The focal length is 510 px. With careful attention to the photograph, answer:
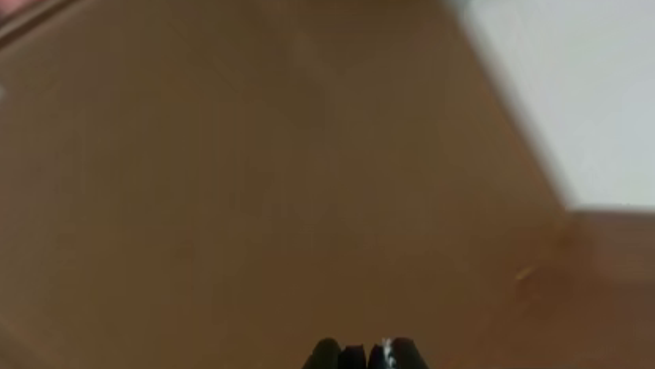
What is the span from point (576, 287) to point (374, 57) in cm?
39.0

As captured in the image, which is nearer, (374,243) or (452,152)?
(374,243)

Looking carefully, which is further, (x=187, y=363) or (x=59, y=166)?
(x=187, y=363)

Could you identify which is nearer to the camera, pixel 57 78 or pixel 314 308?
pixel 57 78

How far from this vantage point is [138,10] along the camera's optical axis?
498 millimetres

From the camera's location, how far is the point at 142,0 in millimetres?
500

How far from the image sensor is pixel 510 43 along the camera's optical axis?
639 mm

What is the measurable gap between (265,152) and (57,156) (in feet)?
0.629

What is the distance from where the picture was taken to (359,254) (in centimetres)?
60.2

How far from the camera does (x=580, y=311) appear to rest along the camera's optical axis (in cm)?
60.7

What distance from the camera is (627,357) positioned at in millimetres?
521

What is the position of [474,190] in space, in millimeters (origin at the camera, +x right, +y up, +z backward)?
(200, -8, -685)

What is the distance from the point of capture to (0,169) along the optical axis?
1.471 ft

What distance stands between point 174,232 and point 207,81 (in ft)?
0.505

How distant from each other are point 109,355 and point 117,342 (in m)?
0.013

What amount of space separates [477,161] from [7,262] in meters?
0.540

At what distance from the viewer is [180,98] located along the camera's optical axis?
0.514 m

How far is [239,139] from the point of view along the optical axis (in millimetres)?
540

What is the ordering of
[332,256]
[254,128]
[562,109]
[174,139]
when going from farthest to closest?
[562,109]
[332,256]
[254,128]
[174,139]

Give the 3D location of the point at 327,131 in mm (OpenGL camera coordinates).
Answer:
(1, 60, -585)

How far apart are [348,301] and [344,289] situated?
15 millimetres

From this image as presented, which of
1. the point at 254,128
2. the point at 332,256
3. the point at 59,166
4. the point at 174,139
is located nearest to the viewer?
the point at 59,166

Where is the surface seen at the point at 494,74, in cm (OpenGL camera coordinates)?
(23.2, 15.2, -69.3)
